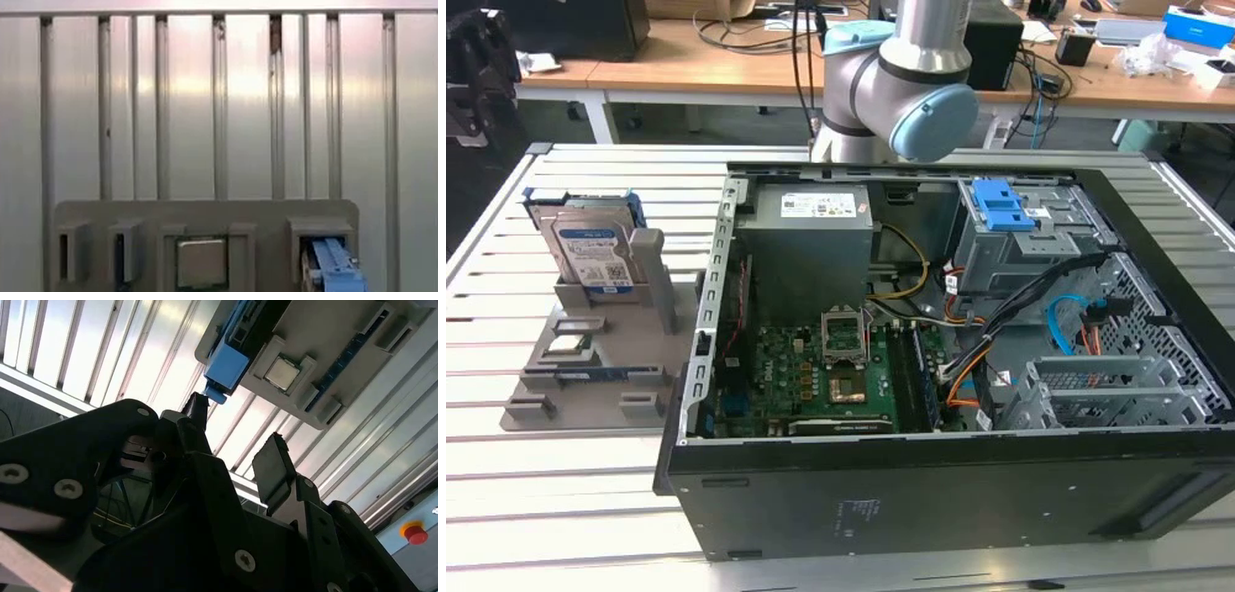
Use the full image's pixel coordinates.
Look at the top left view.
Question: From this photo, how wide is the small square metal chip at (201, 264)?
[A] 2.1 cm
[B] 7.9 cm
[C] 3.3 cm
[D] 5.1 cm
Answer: C

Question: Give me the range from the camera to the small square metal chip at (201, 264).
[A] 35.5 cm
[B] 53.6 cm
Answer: A

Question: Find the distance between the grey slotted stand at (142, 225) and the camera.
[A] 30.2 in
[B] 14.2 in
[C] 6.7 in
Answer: B

